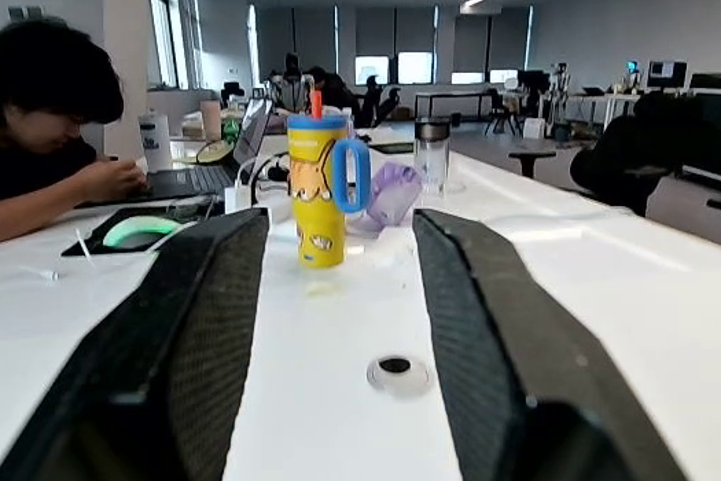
1. Quick question, how long is the yellow cup?
Options: 12.2 cm | 7.0 cm | 21.1 cm
21.1 cm
